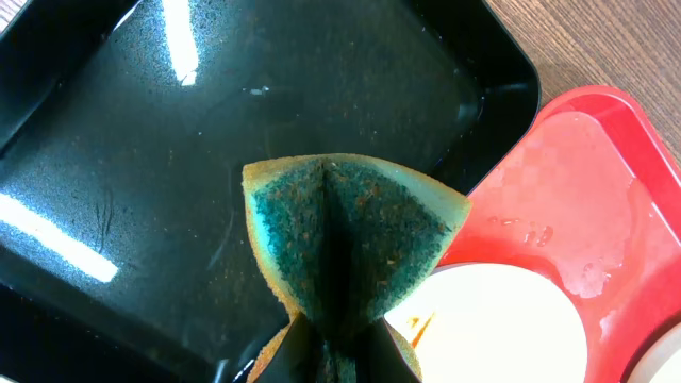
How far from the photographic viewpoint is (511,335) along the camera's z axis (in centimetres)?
24.7

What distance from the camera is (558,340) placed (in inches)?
9.81

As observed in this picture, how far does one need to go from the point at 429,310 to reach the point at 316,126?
0.140 m

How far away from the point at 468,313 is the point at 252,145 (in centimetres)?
18.0

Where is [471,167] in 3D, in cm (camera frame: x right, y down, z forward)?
(7.2, -1.4, 19.2)

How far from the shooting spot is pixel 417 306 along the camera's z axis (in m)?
0.224

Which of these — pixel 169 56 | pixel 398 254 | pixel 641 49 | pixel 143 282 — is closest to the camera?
pixel 398 254

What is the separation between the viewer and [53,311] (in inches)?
7.31

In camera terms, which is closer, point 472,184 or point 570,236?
point 472,184

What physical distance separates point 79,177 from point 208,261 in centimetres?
7.8

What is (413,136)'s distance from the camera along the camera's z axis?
0.202 m

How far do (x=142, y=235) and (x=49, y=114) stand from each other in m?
0.073

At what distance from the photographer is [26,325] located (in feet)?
0.568

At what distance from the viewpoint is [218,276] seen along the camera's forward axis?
200 millimetres

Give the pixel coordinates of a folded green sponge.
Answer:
(351, 234)

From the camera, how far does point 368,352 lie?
63 mm

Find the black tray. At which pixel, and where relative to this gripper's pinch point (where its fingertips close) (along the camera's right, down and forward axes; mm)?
(161, 160), offset (-94, -51, 85)

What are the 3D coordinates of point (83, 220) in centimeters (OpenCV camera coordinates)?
(-13.6, 1.5, 18.0)

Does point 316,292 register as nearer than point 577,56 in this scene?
Yes
